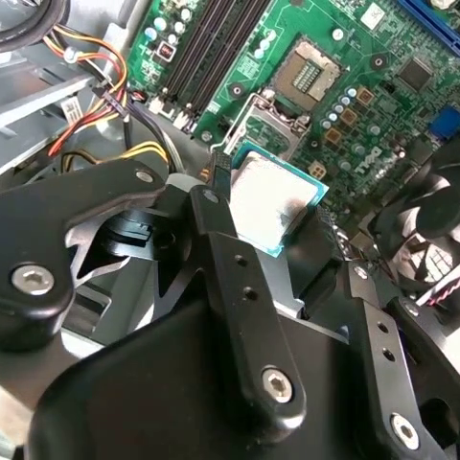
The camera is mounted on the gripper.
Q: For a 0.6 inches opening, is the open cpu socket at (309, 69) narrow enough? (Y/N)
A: N.
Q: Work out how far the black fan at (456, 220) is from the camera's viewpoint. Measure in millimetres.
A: 213 millimetres.
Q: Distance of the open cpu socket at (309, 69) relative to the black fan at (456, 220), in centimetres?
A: 14.9 centimetres.
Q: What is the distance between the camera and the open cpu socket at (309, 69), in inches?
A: 11.0 inches.
